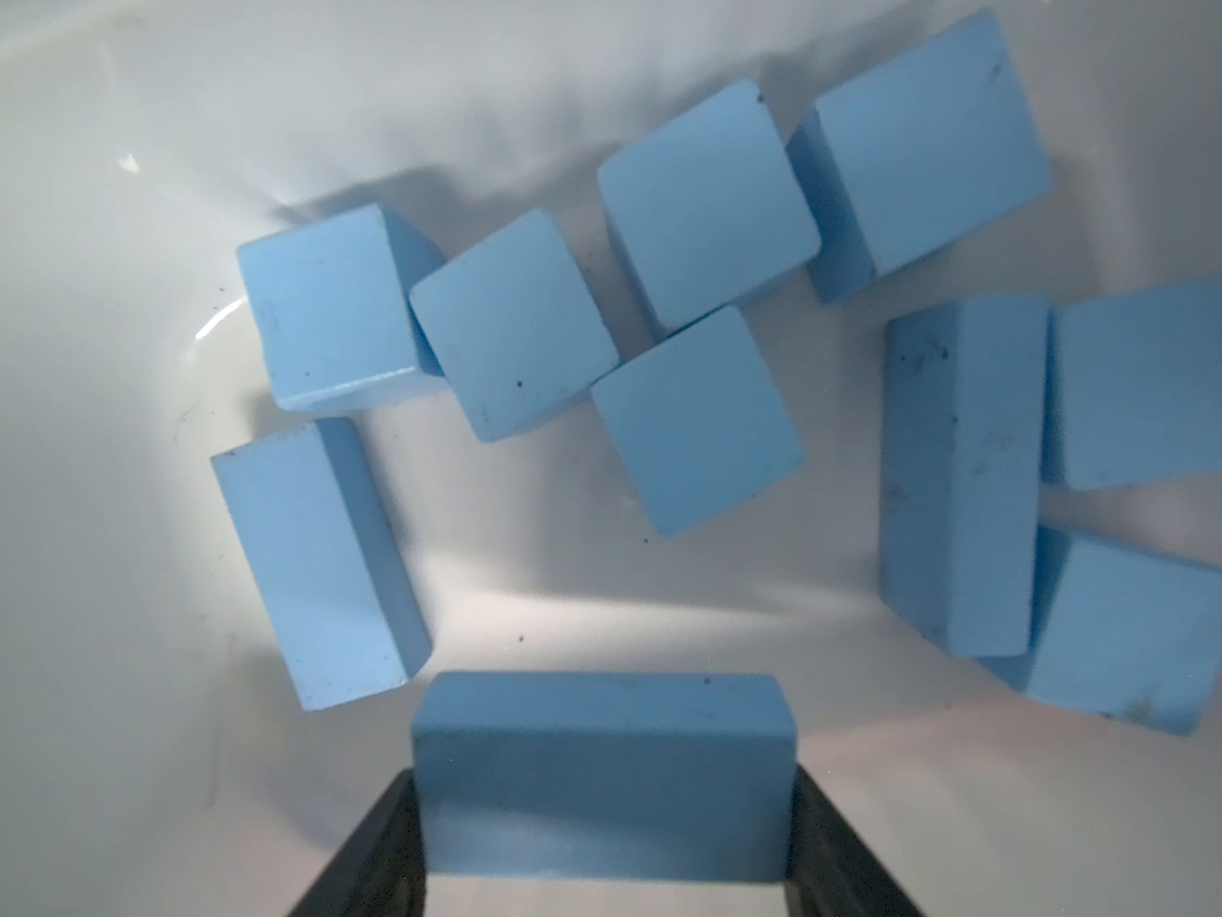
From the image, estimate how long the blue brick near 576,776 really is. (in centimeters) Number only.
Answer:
5.8
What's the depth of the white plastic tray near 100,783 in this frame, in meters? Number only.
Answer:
0.107
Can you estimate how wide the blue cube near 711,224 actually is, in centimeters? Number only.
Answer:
3.2
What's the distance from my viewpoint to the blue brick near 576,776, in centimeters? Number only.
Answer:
8.3
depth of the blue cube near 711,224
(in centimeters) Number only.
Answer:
9.5
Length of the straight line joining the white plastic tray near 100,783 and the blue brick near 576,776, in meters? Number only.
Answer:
0.099
